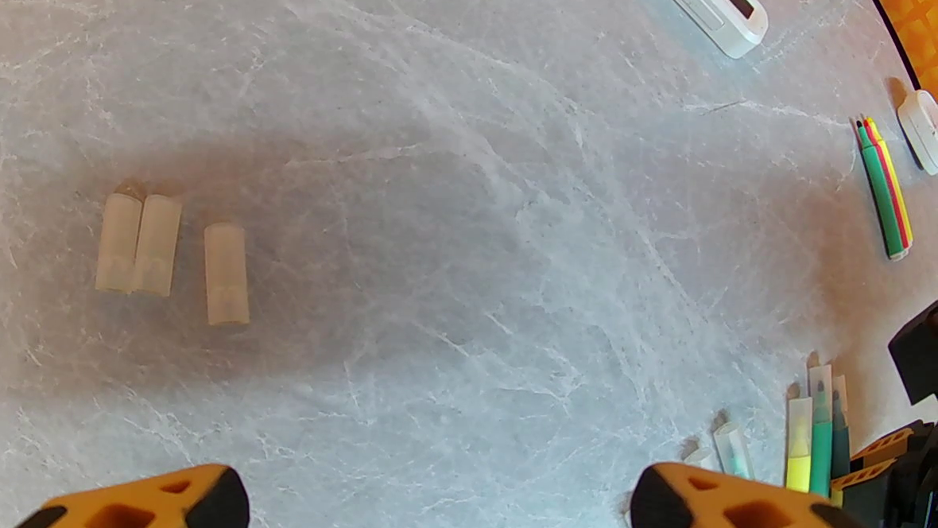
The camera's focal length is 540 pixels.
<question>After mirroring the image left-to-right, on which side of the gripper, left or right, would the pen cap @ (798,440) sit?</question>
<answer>Left.</answer>
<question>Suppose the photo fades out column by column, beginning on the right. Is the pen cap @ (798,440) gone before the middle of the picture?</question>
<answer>Yes.</answer>
